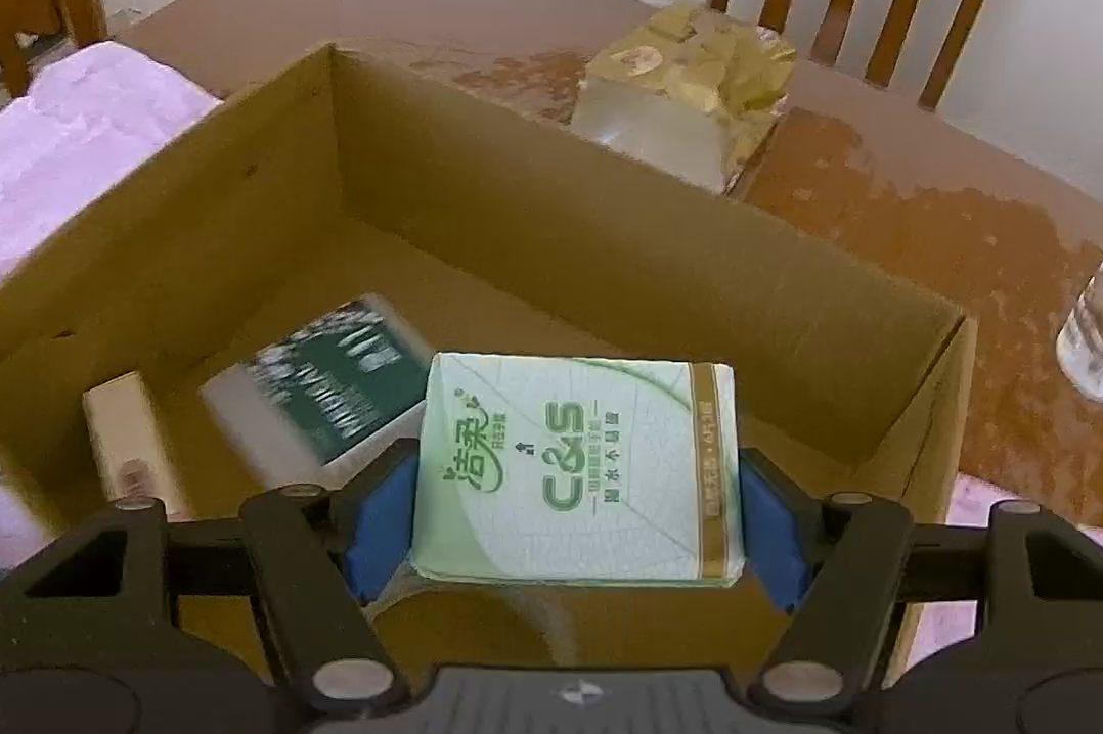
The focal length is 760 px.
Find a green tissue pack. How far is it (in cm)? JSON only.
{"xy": [557, 469], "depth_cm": 12.2}
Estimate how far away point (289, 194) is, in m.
0.33
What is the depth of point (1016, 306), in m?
0.40
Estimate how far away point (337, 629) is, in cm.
6.4
